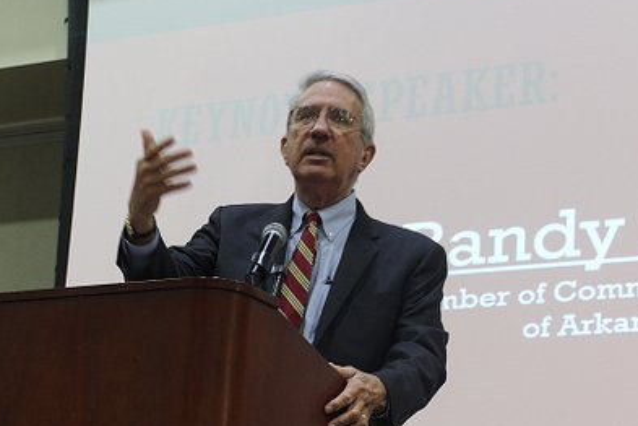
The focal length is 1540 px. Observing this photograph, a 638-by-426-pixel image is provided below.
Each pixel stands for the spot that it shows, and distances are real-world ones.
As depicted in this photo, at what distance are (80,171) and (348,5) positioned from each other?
868 millimetres

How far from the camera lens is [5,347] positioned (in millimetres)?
1848

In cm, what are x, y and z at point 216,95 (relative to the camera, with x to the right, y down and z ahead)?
(-28, -32, 416)

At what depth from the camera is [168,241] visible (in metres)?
4.07

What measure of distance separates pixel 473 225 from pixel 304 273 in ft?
4.26

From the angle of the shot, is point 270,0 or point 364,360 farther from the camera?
point 270,0

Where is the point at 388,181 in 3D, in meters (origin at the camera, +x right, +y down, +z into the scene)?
(0.18, -0.08, 3.86)

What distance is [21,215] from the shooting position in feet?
18.0

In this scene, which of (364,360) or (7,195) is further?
(7,195)

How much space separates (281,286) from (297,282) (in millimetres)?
113

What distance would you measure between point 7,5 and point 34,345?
325cm

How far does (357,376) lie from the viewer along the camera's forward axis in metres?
2.07

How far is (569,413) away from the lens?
3424 millimetres

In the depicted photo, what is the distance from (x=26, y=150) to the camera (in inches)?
219

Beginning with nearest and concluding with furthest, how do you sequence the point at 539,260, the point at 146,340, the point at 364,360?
the point at 146,340, the point at 364,360, the point at 539,260

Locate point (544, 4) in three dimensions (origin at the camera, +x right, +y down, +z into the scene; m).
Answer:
(0.57, -0.52, 3.85)

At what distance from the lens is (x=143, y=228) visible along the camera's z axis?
2346 millimetres

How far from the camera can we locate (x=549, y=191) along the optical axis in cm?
364

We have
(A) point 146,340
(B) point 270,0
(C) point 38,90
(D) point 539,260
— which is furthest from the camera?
(C) point 38,90

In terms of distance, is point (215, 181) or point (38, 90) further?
point (38, 90)

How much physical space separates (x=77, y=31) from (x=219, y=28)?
0.48 m

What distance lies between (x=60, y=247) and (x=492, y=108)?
4.14ft

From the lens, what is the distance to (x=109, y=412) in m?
1.75
